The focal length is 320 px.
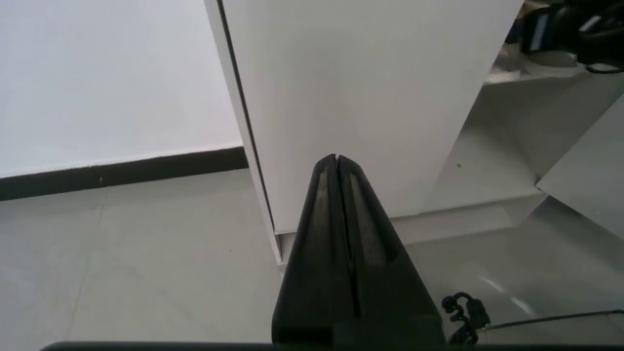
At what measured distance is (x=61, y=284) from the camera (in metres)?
0.56

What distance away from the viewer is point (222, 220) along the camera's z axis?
0.62m

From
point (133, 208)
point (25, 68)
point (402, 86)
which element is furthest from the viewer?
point (133, 208)

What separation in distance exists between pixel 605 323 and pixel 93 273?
2.905ft

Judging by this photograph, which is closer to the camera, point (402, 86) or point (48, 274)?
point (402, 86)

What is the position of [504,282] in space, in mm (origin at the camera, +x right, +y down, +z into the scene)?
(347, 180, 555)

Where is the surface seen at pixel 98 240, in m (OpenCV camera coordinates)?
(-0.399, 0.115, 0.606)

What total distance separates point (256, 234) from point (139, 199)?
0.845 ft

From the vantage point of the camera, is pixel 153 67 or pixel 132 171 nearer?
pixel 153 67

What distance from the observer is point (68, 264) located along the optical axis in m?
0.58

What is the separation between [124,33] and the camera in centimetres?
45.6

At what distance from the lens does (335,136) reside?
1.093 feet

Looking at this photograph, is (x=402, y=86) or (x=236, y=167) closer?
(x=402, y=86)

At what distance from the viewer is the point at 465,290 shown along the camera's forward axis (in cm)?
54.8

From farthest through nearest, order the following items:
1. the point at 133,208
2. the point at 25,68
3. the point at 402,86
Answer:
the point at 133,208 → the point at 25,68 → the point at 402,86

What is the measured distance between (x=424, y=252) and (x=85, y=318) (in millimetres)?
599

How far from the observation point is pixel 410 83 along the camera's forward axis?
0.968ft

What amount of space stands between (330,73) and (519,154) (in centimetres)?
43.7

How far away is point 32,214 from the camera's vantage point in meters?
0.64

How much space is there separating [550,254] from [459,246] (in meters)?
0.17

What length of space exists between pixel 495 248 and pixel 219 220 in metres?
0.53

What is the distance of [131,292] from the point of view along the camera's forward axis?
553 mm

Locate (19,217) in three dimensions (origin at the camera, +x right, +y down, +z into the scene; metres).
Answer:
(-0.574, 0.075, 0.633)
